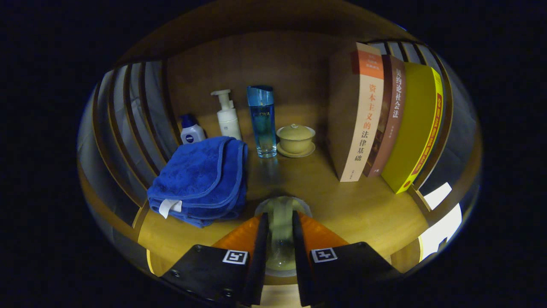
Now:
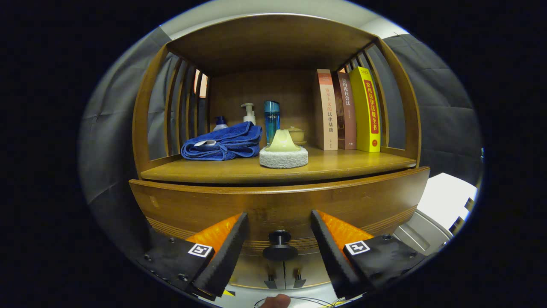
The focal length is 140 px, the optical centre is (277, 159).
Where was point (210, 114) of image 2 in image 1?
[172, 108]
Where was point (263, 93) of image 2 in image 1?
[245, 68]
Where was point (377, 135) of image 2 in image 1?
[415, 175]
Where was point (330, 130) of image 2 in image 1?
[358, 159]
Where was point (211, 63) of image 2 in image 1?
[157, 47]
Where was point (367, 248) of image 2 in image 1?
on the gripper
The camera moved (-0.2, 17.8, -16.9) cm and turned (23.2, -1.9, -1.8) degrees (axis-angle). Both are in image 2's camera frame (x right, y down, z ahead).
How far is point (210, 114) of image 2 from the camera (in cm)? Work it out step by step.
In image 1: (172, 108)
Lens distortion: too large to triangulate
Estimated depth ≈ 51.5 cm
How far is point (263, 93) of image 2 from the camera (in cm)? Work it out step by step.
In image 1: (245, 68)
Lens distortion: too large to triangulate
Estimated depth ≈ 50.3 cm
